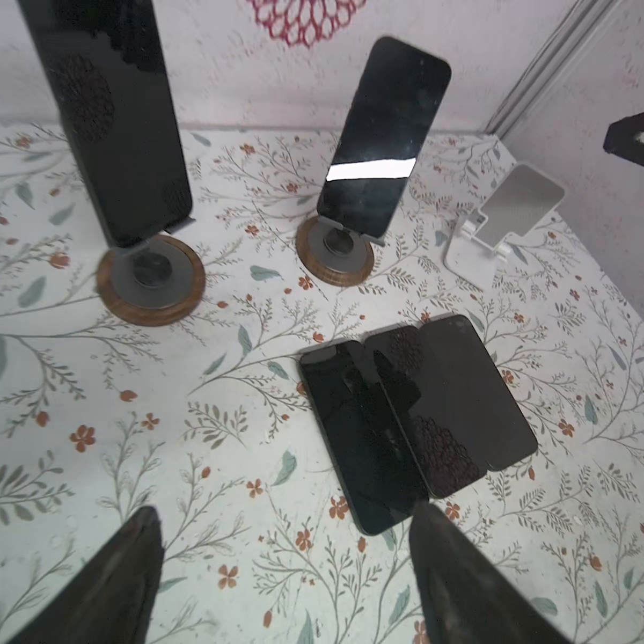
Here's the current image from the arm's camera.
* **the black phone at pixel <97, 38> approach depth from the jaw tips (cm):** 18.4
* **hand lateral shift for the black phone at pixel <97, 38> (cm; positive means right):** -10.4
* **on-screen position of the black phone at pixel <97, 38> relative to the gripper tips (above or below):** above
